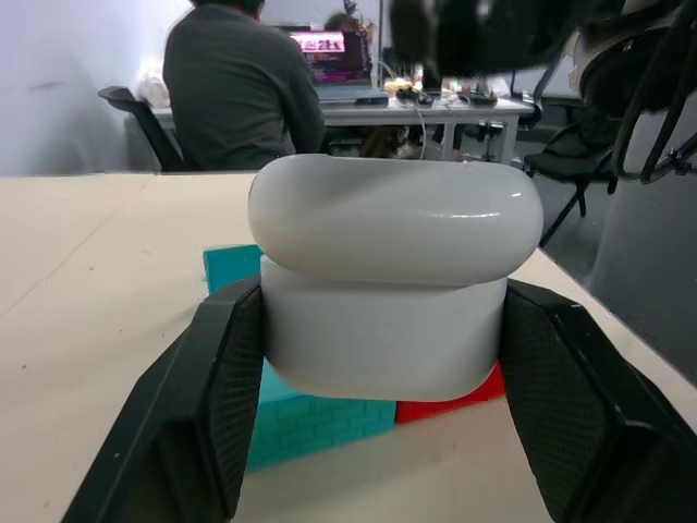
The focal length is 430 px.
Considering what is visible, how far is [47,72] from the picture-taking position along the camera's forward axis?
885 millimetres

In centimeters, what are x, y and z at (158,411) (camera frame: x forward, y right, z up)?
(6.2, -2.7, -2.1)

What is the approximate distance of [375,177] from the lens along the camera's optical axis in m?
0.077

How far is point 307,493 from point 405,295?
12.5 cm

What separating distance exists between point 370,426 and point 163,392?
13.9 cm

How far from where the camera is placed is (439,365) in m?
0.085

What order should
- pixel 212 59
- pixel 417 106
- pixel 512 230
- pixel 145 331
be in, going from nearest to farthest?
pixel 512 230, pixel 145 331, pixel 212 59, pixel 417 106

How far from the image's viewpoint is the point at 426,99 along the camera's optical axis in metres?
1.379

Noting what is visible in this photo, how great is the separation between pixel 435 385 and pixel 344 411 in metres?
0.100

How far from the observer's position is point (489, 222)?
0.074 meters

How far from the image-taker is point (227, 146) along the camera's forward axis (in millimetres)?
1053

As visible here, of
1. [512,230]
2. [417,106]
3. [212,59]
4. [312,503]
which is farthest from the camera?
[417,106]

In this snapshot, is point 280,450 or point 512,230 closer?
point 512,230

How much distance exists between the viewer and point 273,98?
3.436ft

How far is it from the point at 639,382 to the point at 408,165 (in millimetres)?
51

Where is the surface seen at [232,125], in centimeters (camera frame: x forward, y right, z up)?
(103.2, -27.5, 34.1)

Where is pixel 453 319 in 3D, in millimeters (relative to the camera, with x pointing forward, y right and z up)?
(83, 21, -10)

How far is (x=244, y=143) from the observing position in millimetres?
1054

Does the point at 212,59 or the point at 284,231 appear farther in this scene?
the point at 212,59

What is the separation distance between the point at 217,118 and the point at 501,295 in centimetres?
106.2

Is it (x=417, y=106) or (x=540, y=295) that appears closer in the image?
(x=540, y=295)

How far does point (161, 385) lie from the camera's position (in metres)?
0.064

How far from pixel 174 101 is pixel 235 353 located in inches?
44.64
